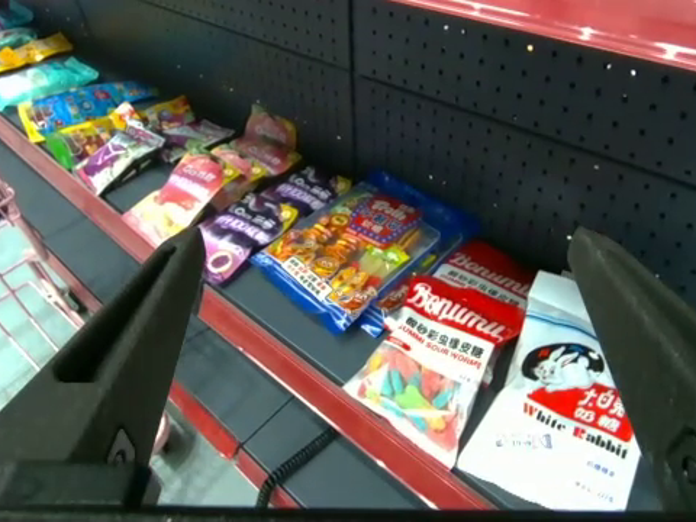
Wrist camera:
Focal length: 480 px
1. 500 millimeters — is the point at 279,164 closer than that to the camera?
no
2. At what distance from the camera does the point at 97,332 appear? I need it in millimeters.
87 millimeters or so.
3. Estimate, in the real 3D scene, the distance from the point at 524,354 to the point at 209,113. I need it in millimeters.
Straight line: 758 millimeters.
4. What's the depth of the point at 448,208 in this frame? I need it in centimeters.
Roughly 62.9 centimeters.
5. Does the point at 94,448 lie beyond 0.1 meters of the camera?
no
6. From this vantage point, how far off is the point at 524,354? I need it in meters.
Around 0.460 meters.
